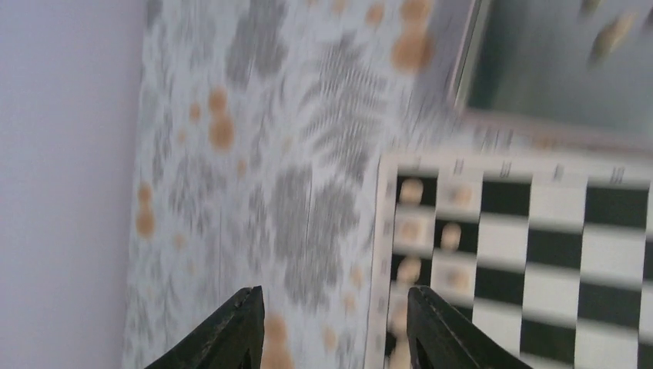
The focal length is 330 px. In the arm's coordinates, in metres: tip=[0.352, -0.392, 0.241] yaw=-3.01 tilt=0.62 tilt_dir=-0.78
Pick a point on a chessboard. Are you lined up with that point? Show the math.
Chessboard: at (515, 231)
Where the gripper would land if lowered vertically: (436, 229)
Error right in the image ≈ 0.064 m
Error up in the image ≈ 0.001 m
Image right, in the arm's axes = (cos(yaw), sin(yaw)) = (cos(-3.01), sin(-3.01)) = (-0.991, -0.131)
Image up, in the arm's axes = (-sin(yaw), cos(yaw)) = (0.131, -0.991)
Move = error right * image right + error up * image up = 0.064 * (-0.991, -0.131) + 0.001 * (0.131, -0.991) = (-0.063, -0.009) m
Goal = tip + move = (0.352, -0.392) + (-0.063, -0.009) = (0.289, -0.401) m
Length of the move = sqrt((-0.063)^2 + (-0.009)^2) = 0.064 m
Lined up (within 0.02 m)? 0.064 >= 0.02, so no
